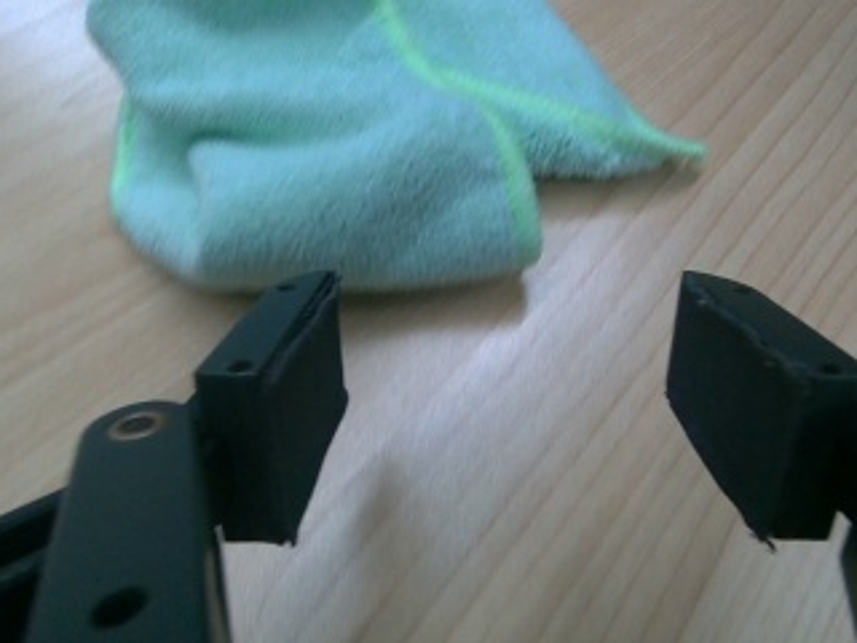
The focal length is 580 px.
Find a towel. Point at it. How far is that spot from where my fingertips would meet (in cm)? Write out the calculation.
Where the fingertips would meet: pixel (524, 355), depth: about 11.2 cm
Towel: pixel (344, 129), depth: about 15.5 cm
Forward = object depth - fingertip depth = 15.5 - 11.2 = 4.3 cm
Right of the fingertips: about -4.4 cm
Down from the fingertips: about -5.8 cm
Total distance = sqrt(forward^2 + right^2 + down^2) = sqrt(4.3^2 + (-4.4)^2 + (-5.8)^2) = 8.5 cm
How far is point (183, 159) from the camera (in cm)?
16.5
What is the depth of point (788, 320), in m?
0.09
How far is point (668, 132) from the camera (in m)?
0.19
